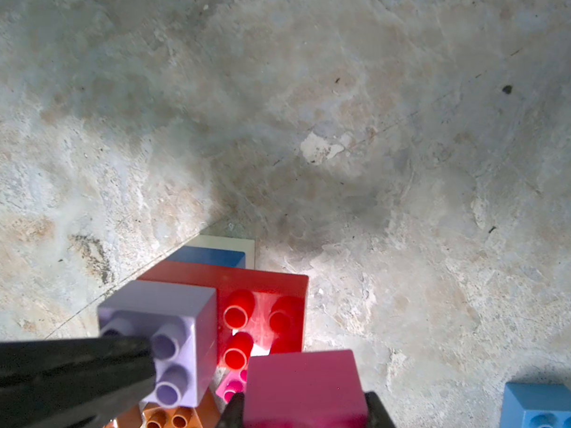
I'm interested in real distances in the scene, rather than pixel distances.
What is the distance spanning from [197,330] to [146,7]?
0.455 feet

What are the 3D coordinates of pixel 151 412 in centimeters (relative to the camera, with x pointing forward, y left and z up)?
(17.7, 7.4, -10.4)

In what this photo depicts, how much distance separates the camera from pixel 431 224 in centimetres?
15.4

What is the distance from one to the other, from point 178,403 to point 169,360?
14 mm

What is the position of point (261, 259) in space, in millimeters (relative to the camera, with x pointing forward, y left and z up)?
(170, 12, -23)

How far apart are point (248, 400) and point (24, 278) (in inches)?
7.13

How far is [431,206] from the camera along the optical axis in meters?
0.153

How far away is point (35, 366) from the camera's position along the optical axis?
0.074 m

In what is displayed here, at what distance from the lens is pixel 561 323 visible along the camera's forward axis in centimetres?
15.6

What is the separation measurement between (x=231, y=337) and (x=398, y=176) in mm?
102

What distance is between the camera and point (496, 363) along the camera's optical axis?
165mm

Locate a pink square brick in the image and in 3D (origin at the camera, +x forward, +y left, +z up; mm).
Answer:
(304, 385), at (84, -5, -44)

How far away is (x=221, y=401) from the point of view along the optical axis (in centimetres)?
19.2

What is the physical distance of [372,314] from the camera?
0.551 feet

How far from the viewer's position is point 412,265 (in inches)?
6.29

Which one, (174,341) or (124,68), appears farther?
(124,68)

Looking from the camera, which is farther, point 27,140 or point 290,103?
point 27,140

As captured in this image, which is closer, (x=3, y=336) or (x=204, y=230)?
(x=204, y=230)
